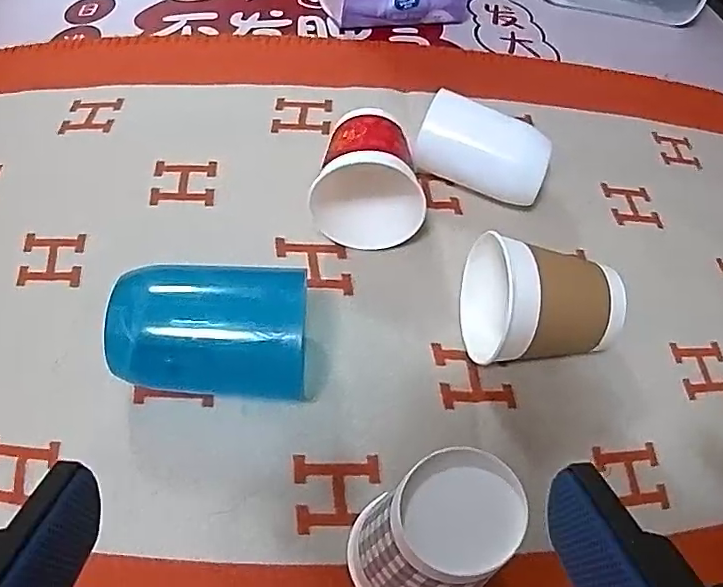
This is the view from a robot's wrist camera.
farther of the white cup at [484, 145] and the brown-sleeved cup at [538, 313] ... the white cup
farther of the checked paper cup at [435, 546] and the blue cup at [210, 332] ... the blue cup
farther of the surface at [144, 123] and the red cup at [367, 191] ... the surface at [144, 123]
